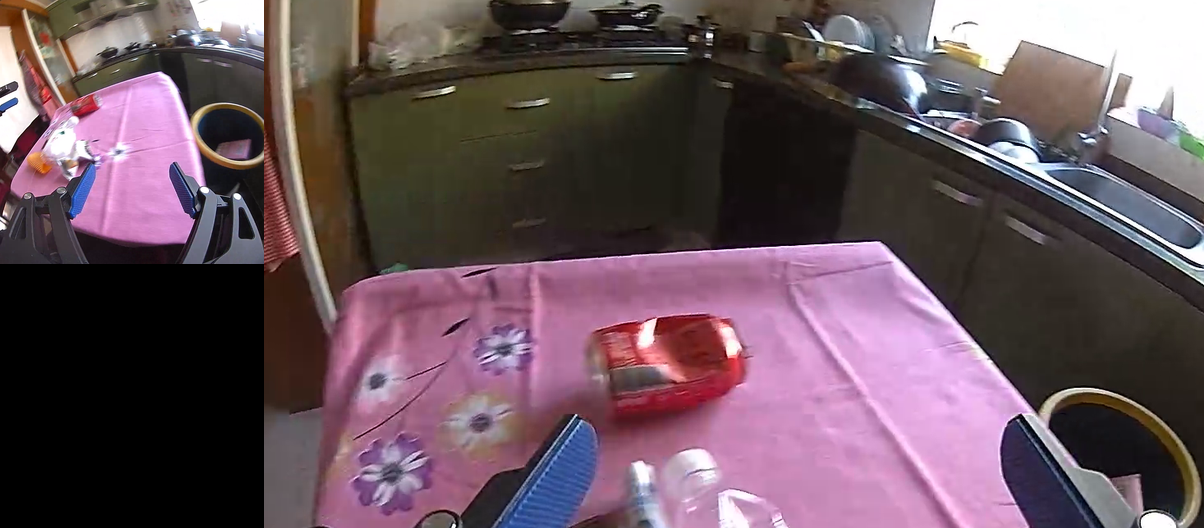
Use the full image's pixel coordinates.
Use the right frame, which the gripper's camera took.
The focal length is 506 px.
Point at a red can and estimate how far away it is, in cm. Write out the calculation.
Position in the image: (670, 365)
Edges: (662, 317), (677, 413)
Size in the image = √((677 − 662)² + (413 − 317)²) = 97 px
True size ≈ 7.2 cm
Distance from the camera = focal length × true size ÷ size in the image = 506 × 7.2 ÷ 97 = 37.6 cm
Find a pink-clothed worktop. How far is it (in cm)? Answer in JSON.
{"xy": [843, 336], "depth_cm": 48.2}
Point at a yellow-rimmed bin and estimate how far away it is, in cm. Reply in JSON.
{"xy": [1131, 443], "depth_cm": 51.3}
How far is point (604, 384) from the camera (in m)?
0.319
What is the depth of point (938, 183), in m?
0.977
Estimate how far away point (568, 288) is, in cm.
45.1
